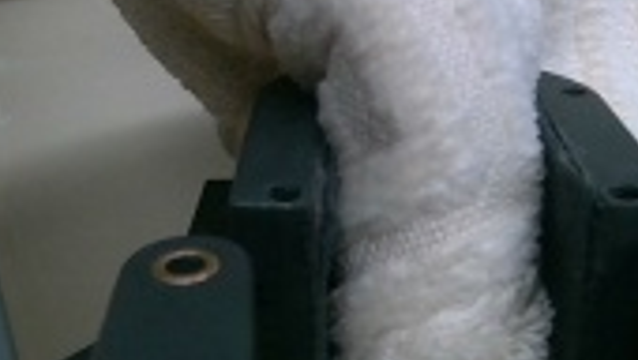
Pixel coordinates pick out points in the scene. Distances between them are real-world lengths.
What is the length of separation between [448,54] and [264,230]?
26 mm

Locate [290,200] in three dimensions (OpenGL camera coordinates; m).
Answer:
(-0.003, -0.002, -0.080)

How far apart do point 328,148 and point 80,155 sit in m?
0.19

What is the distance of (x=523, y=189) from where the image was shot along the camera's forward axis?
0.09 metres

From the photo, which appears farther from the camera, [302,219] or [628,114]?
[628,114]

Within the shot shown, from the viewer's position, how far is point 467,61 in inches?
3.26

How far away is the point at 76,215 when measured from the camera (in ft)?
0.83

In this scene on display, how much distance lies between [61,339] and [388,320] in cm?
17.0

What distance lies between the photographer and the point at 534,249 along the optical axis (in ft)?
0.28

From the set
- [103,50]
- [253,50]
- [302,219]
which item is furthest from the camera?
[103,50]

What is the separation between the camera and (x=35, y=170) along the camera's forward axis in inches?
10.16

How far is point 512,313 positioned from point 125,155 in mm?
204

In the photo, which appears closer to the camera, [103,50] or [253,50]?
[253,50]

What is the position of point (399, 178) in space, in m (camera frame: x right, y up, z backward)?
(0.008, 0.000, -0.082)

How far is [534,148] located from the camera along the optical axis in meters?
0.09

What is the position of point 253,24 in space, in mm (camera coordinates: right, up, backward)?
(-8, 18, -93)

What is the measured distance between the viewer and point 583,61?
10.9cm

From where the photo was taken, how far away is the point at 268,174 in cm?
8.2

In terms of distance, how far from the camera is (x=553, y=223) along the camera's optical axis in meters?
0.08

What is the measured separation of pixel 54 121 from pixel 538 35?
0.21 meters

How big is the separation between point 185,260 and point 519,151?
0.04m

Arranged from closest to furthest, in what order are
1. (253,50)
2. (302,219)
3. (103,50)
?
(302,219), (253,50), (103,50)

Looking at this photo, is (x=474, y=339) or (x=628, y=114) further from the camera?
(x=628, y=114)
